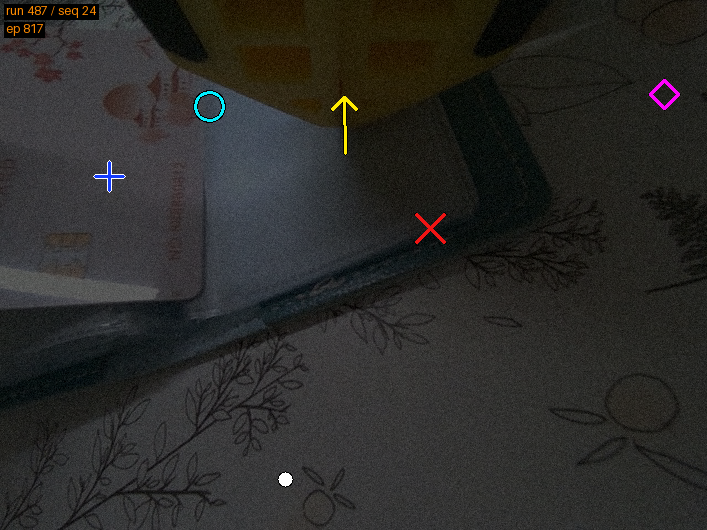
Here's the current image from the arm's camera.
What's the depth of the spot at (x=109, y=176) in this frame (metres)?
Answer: 0.098 metres
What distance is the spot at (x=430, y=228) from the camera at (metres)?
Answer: 0.078 metres
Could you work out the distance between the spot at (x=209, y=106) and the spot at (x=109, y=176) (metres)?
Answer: 0.032 metres
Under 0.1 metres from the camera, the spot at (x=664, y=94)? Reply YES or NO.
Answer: YES
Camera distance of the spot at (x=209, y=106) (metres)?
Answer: 0.114 metres
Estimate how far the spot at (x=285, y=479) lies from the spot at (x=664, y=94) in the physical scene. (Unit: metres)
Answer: 0.094 metres
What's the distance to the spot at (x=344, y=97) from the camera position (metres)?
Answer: 0.076 metres
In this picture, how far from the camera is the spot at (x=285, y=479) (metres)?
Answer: 0.076 metres
